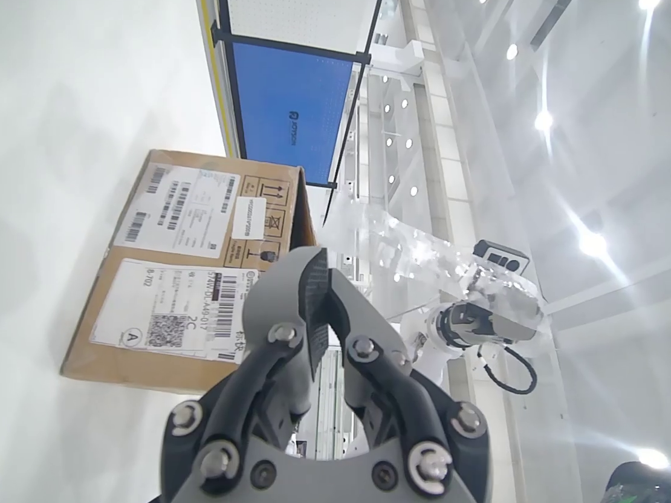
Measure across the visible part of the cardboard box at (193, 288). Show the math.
Real size ≈ 23.7 cm
Endpoints: (154, 388), (245, 160)
Size in pixels = √((245 - 154)² + (388 - 160)²) = 245 px
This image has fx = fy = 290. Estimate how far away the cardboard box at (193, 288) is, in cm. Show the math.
Depth = focal length × real size / size in pixels = 290 × 23.7 / 245 = 28.1 cm
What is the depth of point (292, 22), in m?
1.933
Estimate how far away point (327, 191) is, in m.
3.521
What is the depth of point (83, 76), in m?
0.202
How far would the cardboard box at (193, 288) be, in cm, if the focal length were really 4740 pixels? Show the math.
Depth = focal length × real size / size in pixels = 4740 × 23.7 / 245 = 458.5 cm
